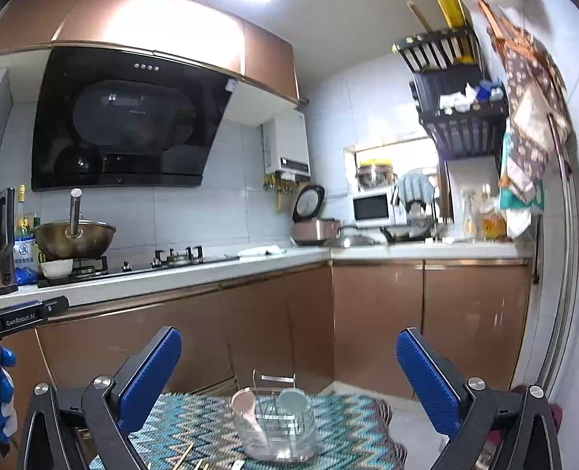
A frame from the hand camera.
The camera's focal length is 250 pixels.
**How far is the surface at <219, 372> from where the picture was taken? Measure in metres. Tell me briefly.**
Looks like 0.708 m.

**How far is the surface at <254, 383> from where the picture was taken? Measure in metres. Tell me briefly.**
Looks like 0.797 m.

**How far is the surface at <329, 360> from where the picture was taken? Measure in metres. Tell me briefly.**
Looks like 1.160 m.

